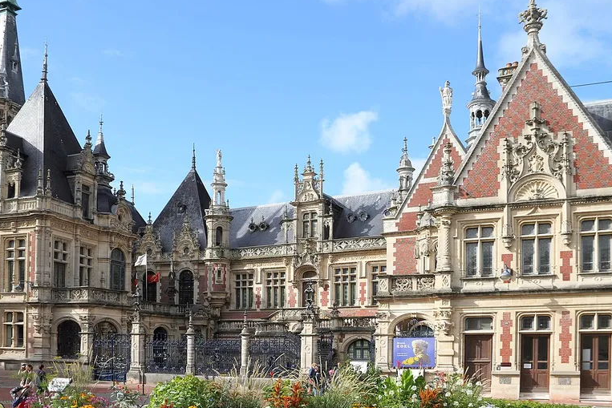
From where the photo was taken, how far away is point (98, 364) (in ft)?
108

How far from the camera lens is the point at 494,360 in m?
26.2

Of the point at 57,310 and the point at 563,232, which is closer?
the point at 563,232

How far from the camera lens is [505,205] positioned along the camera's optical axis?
26886mm

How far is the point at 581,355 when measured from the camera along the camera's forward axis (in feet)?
83.1

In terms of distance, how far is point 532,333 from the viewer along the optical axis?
85.1 feet

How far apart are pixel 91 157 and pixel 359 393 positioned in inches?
1166

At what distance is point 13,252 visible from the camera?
38.1 m

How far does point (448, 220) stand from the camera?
1086 inches

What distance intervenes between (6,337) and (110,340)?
23.2 feet

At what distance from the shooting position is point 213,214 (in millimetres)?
47338

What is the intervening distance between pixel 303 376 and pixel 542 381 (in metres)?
10.9

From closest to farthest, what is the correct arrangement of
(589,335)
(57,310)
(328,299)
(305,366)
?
1. (589,335)
2. (305,366)
3. (57,310)
4. (328,299)

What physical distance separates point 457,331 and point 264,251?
70.8 feet

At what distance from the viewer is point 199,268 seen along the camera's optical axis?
157 feet

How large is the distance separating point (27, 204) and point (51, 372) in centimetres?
960

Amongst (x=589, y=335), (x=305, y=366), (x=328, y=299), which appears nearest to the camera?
(x=589, y=335)

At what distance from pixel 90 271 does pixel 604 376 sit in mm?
28260

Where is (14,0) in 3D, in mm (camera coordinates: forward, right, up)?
(54230, -22331, 15580)

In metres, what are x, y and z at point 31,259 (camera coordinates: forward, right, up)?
(36.99, -14.40, -2.91)

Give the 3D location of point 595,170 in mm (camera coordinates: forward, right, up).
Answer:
(25980, 10406, 1206)

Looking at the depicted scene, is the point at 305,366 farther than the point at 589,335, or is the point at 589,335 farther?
the point at 305,366
